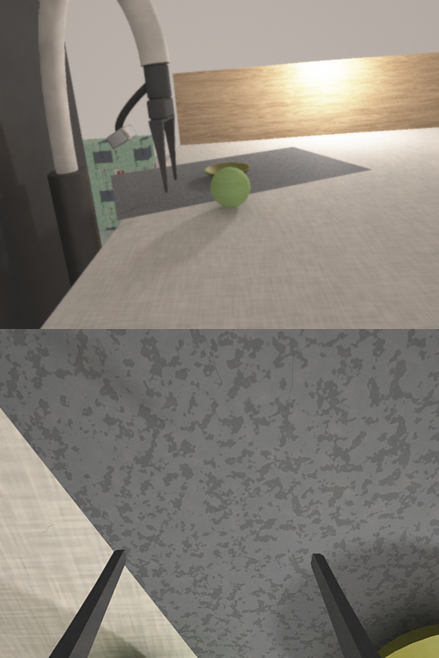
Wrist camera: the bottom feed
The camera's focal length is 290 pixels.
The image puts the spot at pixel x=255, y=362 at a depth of 100mm.
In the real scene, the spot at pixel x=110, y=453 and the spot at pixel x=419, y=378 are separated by 117mm, point to point.
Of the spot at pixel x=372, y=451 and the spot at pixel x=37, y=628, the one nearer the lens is the spot at pixel x=372, y=451.
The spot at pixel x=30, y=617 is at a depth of 163mm.
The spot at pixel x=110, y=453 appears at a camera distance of 116mm.
